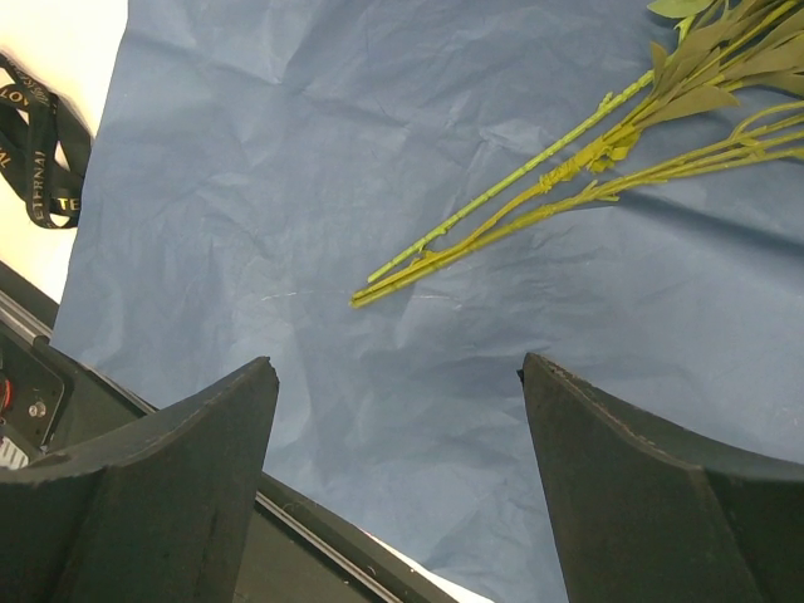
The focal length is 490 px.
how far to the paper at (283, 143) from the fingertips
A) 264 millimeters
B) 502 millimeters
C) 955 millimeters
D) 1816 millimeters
A
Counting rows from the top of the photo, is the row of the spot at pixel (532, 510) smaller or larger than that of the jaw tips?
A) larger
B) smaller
A
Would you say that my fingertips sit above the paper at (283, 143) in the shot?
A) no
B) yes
A
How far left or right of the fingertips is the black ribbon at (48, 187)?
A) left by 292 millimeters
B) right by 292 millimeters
A
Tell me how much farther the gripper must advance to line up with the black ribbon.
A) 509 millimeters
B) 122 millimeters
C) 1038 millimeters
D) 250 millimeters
D
